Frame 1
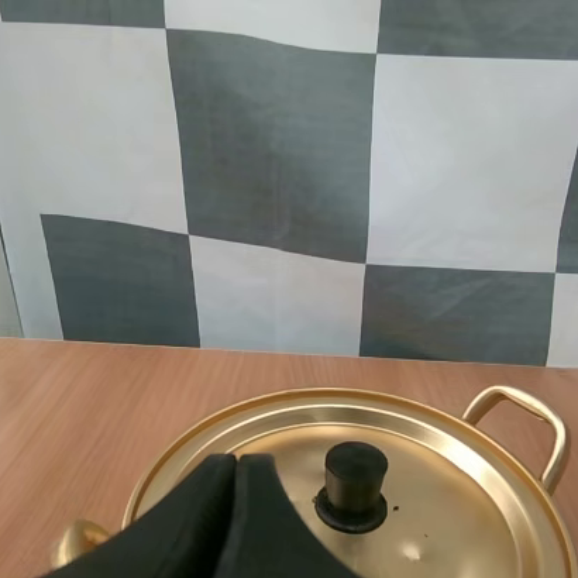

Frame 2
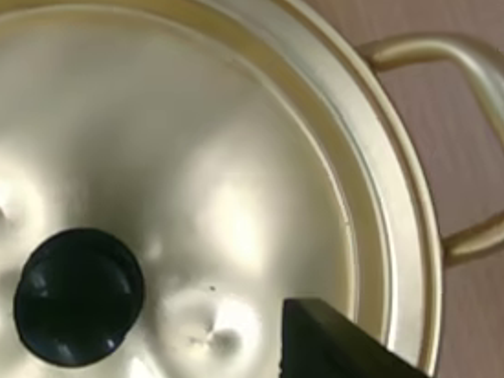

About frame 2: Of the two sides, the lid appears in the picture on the left.
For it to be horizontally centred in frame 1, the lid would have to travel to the left.
